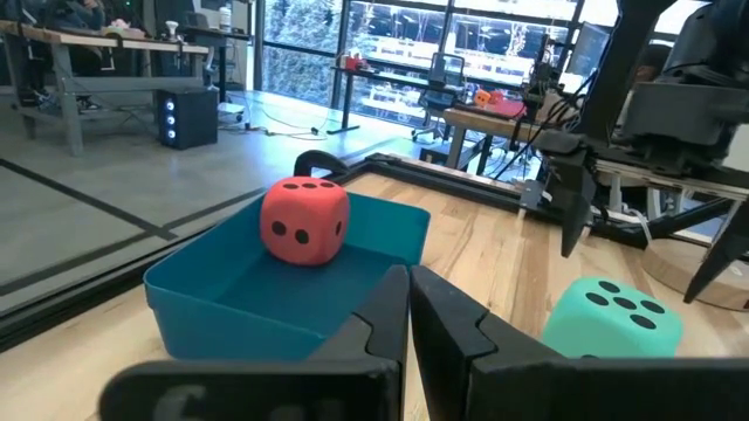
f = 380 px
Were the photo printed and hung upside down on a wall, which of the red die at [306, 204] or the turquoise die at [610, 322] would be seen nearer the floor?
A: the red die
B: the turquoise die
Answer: A
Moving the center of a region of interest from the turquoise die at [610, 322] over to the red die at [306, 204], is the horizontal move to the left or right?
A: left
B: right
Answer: A
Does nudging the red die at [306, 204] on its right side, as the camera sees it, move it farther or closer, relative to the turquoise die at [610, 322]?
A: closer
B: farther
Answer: B
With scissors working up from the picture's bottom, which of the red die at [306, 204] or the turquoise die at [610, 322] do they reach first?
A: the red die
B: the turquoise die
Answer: B
